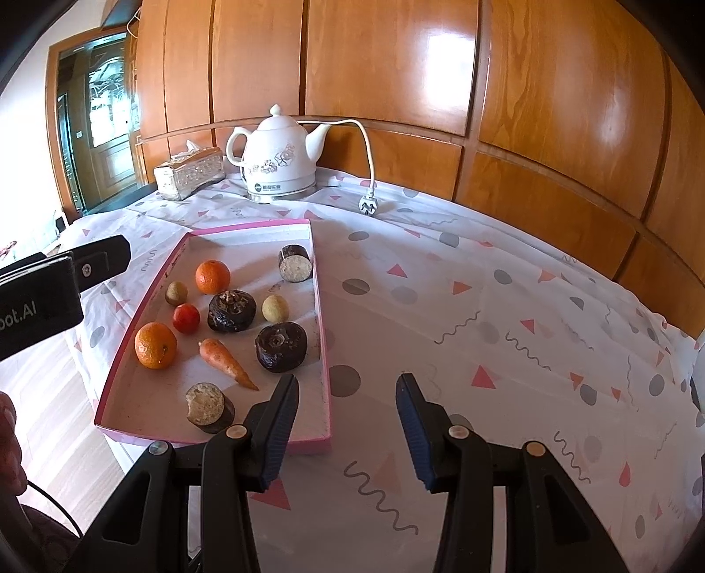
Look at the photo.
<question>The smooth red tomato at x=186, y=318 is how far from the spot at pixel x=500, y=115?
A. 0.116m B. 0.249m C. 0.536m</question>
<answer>C. 0.536m</answer>
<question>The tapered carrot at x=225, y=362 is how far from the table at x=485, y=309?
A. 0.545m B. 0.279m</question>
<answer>B. 0.279m</answer>
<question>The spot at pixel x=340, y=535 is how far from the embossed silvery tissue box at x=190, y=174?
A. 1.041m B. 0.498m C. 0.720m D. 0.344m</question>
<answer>C. 0.720m</answer>
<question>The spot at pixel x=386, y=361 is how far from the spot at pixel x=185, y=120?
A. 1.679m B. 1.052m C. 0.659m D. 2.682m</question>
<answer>B. 1.052m</answer>
